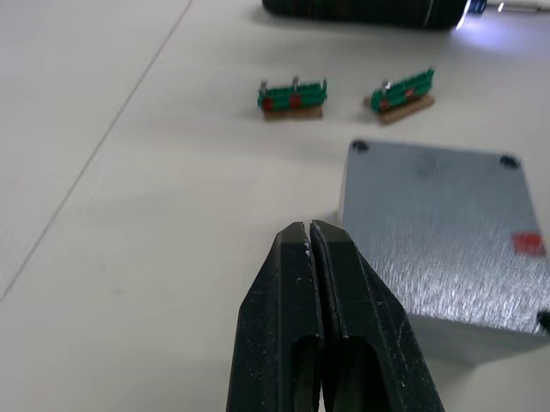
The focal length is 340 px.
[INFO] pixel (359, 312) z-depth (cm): 6.1
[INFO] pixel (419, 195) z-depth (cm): 13.1
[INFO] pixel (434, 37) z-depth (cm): 27.8
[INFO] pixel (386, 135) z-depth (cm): 22.4
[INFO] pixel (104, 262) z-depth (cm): 18.7
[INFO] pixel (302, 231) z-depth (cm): 8.9
